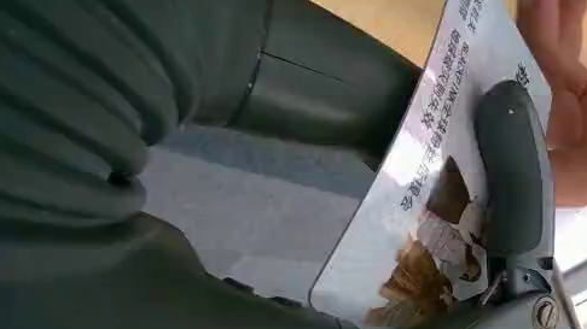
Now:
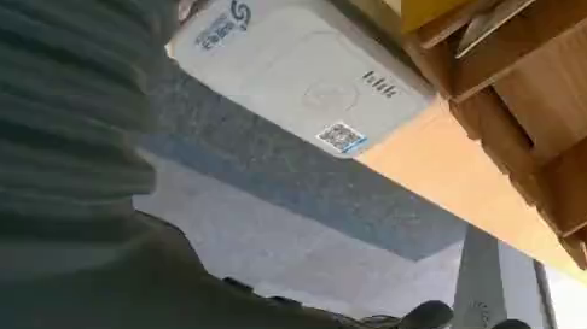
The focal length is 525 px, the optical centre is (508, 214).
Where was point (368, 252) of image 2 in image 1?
[344, 206]
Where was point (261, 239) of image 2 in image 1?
[227, 209]
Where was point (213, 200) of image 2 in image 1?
[161, 173]
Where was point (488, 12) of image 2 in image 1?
out of view
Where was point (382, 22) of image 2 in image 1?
out of view
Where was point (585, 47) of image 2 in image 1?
out of view
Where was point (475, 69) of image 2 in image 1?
out of view
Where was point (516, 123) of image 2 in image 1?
out of view
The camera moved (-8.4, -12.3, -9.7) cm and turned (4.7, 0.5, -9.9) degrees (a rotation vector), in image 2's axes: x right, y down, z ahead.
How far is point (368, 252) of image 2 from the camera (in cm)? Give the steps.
Same point in image 1: (344, 206)
Lens distortion: small
With the camera's turn undone = (344, 206) rotated by (-4.7, -0.5, 9.9) degrees = (339, 220)
Disparity in y = 220 − 252 = -32 px
Pixels from centre = 220 − 214 = 6 px
Depth = (focal length × move down − pixels from centre × move ahead) / disparity = (525 × (-12.3) − 6 × (-9.7)) / (-32) = (-6457.5 − (-58.2)) / (-32) = -6399.3 / (-32) = 200.0 cm
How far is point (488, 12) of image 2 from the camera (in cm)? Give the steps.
Same point in image 1: out of view, so can't triangulate
Depth by eye ≈ 21.1 cm
